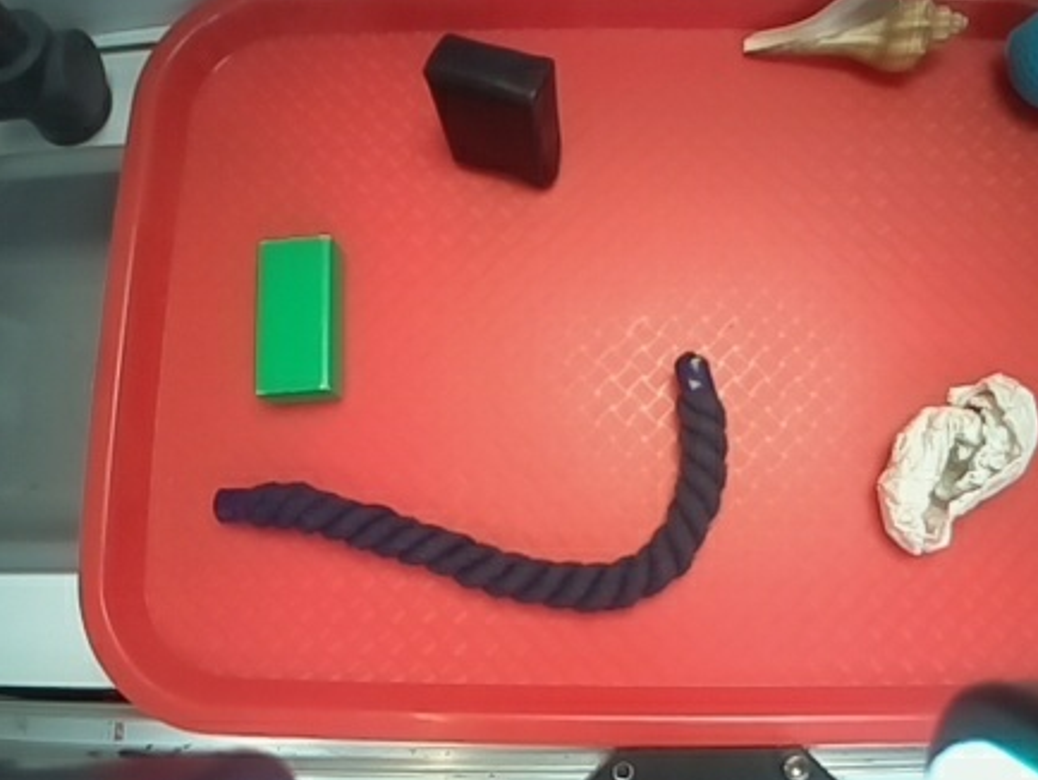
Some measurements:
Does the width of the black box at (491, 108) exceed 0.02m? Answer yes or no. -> Yes.
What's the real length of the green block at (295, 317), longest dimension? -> 0.061m.
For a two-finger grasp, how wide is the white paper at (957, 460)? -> 0.039m.
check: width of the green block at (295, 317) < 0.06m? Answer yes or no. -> Yes.
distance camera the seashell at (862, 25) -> 0.304m.
